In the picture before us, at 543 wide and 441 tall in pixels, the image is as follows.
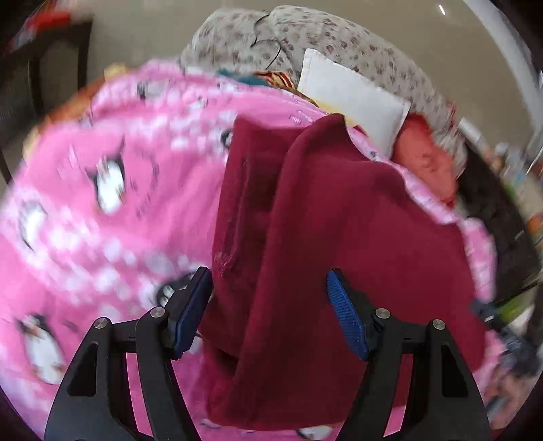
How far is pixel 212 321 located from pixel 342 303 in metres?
0.07

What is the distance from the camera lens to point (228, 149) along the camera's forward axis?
0.15 m

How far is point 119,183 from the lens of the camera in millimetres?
114

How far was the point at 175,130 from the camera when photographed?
141 millimetres

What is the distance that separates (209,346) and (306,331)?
5.7 centimetres

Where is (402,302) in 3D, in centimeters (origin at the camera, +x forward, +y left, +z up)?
(11.5, -9.2, -5.5)

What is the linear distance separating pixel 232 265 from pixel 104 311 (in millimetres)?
87

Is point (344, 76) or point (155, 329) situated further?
point (344, 76)

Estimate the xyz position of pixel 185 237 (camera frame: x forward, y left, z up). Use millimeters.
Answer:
(113, 48, -9)

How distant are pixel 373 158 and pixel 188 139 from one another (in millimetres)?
258

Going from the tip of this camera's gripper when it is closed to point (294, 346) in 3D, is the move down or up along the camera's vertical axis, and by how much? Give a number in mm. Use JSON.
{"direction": "down", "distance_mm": 31}

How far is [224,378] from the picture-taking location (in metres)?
0.10

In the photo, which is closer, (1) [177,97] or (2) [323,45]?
(1) [177,97]

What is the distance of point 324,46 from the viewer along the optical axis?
49.4 cm

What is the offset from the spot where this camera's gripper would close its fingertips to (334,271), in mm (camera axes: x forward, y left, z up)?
(-27, -34, 9)

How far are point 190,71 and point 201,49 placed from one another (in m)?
0.37

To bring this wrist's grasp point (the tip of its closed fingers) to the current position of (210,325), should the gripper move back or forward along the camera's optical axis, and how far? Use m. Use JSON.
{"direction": "back", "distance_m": 0.032}

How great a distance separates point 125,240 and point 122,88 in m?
0.26

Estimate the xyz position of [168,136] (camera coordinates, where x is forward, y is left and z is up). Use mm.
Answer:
(135, 75, 64)

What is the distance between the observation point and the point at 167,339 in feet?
0.20

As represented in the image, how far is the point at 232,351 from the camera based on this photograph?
3.72 inches

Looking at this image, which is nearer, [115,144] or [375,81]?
[115,144]

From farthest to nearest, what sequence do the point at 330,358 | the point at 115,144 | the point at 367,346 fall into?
the point at 115,144 > the point at 330,358 > the point at 367,346

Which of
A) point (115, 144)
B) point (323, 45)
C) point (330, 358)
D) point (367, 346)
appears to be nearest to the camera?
point (367, 346)

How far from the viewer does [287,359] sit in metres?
0.09

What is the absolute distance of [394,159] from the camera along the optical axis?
2.090ft

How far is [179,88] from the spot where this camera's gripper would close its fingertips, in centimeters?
28.1
